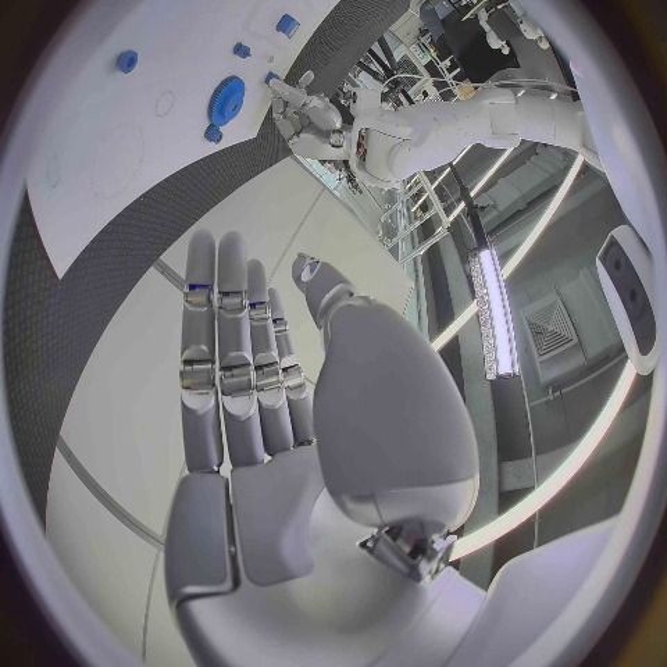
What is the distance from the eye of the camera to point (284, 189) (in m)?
1.275

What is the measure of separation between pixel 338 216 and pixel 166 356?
153.2cm

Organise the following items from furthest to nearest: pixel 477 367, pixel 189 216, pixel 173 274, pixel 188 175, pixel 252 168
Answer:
pixel 477 367 → pixel 173 274 → pixel 252 168 → pixel 189 216 → pixel 188 175

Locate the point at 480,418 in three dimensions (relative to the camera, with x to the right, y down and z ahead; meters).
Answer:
(1.809, 0.805, 1.699)

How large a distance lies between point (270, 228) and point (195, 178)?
1.133 m

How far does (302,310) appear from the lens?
136.6 centimetres

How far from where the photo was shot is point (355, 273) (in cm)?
149.9

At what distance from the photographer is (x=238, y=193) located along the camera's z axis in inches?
45.61

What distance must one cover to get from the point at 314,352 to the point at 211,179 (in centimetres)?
121.7

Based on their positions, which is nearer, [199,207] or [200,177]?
[200,177]

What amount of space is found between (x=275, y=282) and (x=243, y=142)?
99.5 cm

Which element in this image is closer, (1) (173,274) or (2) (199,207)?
(2) (199,207)

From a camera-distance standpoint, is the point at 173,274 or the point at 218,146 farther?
the point at 173,274

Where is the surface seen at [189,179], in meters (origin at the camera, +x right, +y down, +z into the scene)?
(-0.227, -0.204, 0.223)

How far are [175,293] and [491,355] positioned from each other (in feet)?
5.530

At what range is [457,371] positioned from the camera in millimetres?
2160

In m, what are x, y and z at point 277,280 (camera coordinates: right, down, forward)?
(-0.359, -0.313, 1.319)

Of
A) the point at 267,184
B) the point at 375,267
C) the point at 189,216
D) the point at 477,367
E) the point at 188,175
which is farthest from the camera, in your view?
the point at 477,367

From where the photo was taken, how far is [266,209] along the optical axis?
1249mm

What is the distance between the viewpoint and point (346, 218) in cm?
143.6

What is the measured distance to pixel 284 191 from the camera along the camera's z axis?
1.276 m

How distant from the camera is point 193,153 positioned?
18.4 centimetres

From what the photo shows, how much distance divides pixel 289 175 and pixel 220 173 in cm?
122.9
